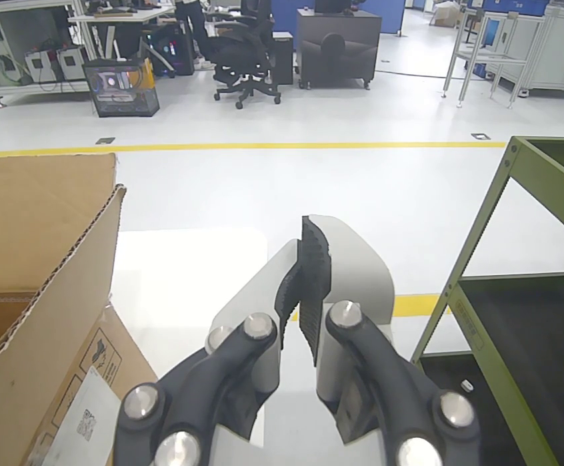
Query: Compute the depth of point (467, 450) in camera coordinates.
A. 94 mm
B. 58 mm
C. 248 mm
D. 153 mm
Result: B.
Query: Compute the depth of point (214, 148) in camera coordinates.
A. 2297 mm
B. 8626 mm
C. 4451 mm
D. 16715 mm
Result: A.
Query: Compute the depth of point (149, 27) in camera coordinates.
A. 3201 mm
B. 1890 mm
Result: A.
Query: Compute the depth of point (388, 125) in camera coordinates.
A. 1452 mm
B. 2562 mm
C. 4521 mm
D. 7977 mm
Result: B.
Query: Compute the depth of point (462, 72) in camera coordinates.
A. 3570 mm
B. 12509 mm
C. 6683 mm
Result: A.
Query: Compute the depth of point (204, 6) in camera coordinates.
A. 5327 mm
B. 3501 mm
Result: B.
